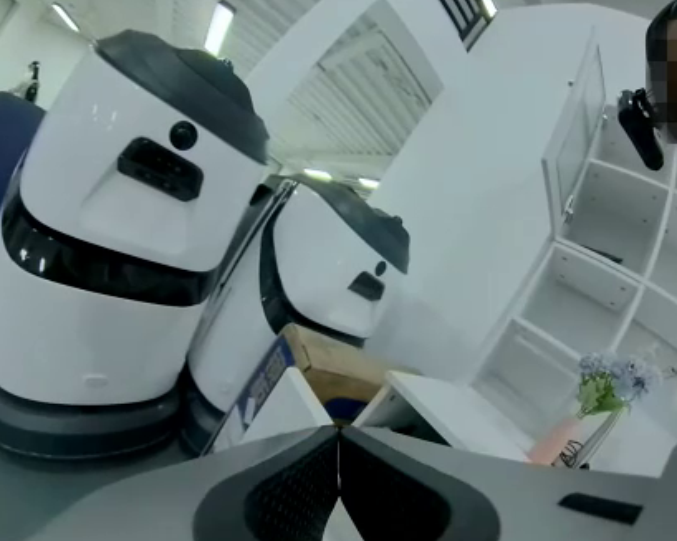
> i need the depth for the spot at (x=305, y=389)
A: 23.3 centimetres B: 37.0 centimetres C: 14.7 centimetres
A
> Estimate how far from the lens the spot at (x=432, y=164) is.
A: 136.0 centimetres B: 65.4 centimetres C: 45.3 centimetres D: 94.3 centimetres
A
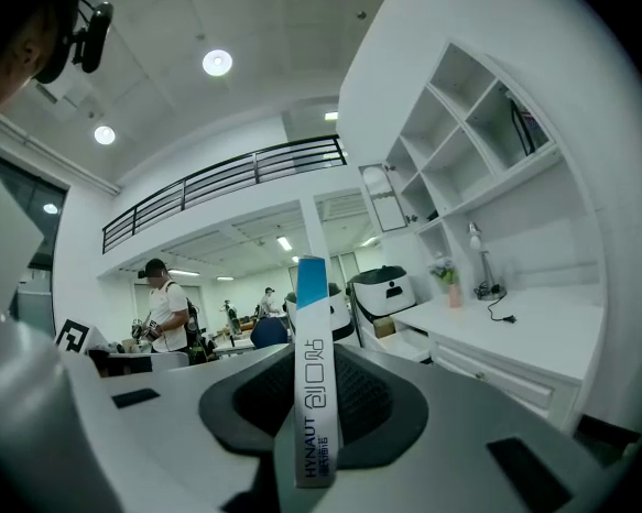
> i need the depth for the spot at (x=188, y=242)
A: 291.9 centimetres B: 60.9 centimetres C: 133.3 centimetres D: 27.8 centimetres
A
> Estimate how far from the lens the spot at (x=414, y=356) is.
A: 33.8 centimetres B: 65.5 centimetres
B
